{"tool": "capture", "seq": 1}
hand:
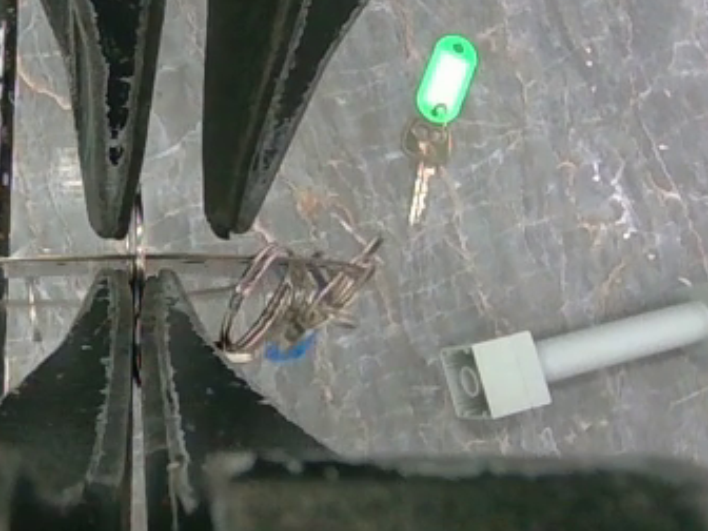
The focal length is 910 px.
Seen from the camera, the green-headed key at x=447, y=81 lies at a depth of four hundred fifty-eight millimetres.
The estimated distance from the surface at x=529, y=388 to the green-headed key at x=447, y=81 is one hundred fifty millimetres.
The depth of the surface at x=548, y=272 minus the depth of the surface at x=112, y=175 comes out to three hundred thirty-six millimetres.
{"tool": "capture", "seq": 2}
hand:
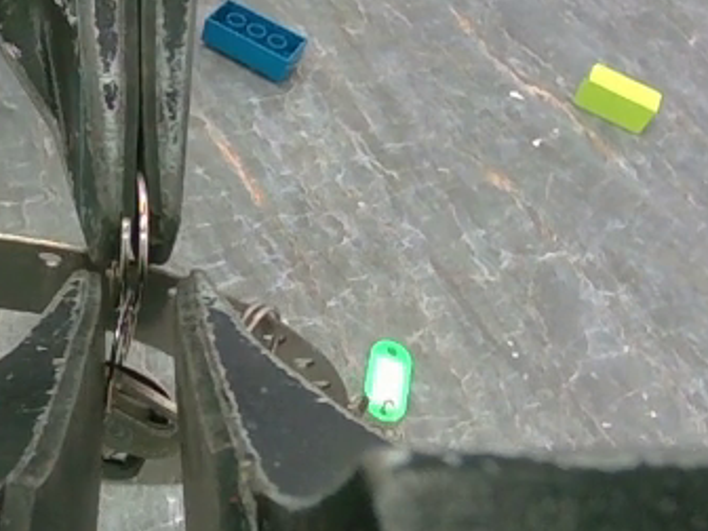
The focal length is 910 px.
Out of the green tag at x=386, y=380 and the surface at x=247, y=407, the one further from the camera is the green tag at x=386, y=380.
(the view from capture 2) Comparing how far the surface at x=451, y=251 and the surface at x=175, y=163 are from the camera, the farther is the surface at x=451, y=251.
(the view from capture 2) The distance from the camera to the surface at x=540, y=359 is five hundred thirty-seven millimetres.
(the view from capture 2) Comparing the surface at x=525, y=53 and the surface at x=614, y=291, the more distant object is the surface at x=525, y=53.
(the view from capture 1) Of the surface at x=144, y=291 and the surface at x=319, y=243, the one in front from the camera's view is the surface at x=144, y=291.
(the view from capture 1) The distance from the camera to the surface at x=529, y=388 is four hundred sixteen millimetres.
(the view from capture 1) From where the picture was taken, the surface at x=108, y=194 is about one hundred thirty-three millimetres away.
